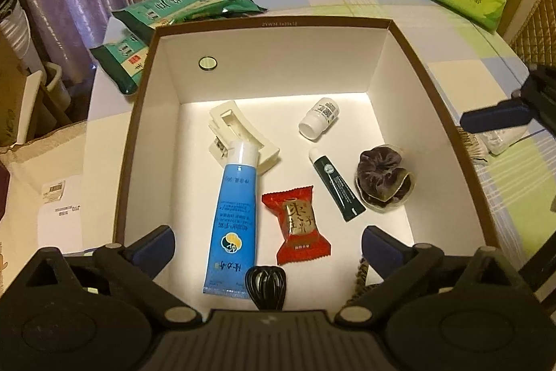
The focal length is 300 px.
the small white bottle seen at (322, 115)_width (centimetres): 2.7
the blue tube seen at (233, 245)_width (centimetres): 3.6
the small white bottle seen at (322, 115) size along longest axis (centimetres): 5.2
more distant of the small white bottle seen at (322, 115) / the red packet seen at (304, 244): small white bottle
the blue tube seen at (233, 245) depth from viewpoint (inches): 9.8
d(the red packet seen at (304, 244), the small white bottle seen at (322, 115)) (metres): 0.139
